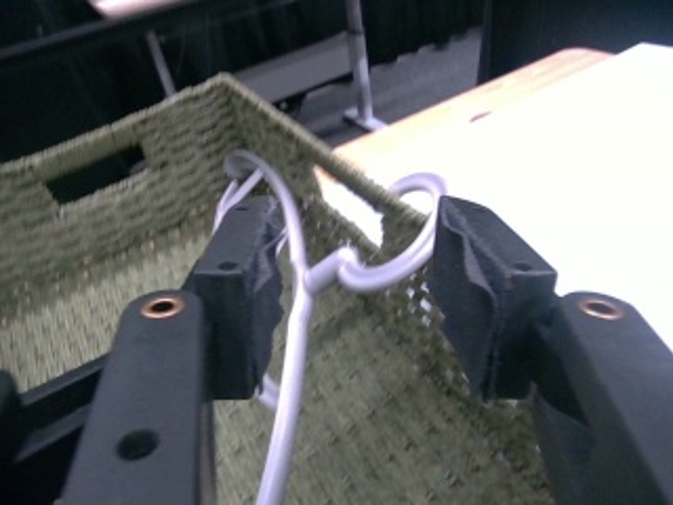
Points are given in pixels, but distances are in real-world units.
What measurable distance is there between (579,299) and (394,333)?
213 mm

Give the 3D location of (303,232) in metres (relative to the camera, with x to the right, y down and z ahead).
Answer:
(-0.024, -0.014, 0.330)

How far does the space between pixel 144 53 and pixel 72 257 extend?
133.3 centimetres

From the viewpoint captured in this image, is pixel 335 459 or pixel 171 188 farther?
pixel 171 188

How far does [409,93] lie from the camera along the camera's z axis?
2.149 meters

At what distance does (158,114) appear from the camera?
0.375 m

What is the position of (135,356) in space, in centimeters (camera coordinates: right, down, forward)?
(-2.8, 1.5, 6.3)

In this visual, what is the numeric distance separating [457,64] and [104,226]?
2.315 m

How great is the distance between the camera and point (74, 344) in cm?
33.1

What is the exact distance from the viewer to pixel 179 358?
0.063 metres

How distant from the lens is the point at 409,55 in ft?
8.239

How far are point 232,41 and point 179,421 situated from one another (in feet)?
5.993

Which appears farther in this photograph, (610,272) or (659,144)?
(659,144)

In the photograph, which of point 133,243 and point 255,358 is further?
point 133,243

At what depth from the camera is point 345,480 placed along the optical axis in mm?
230

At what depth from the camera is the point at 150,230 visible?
1.338ft

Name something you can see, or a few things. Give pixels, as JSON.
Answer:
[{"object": "thin white plastic clothes hanger", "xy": [301, 274]}]

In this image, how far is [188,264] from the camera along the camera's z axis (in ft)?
1.252
